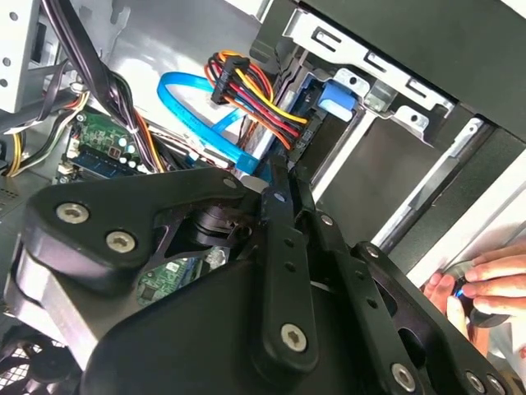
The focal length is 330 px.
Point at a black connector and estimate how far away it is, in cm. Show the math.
Position in the image: (234, 62)
Endpoints: (217, 104), (240, 56)
Apparent size = √((240 − 217)² + (104 − 56)²) = 53 px
Real size ≈ 2.5 cm
Distance = focal length × real size ÷ apparent size = 330 × 2.5 ÷ 53 = 15.6 cm
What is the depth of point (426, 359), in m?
0.089
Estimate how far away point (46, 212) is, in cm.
6.5
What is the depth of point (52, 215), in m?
0.065
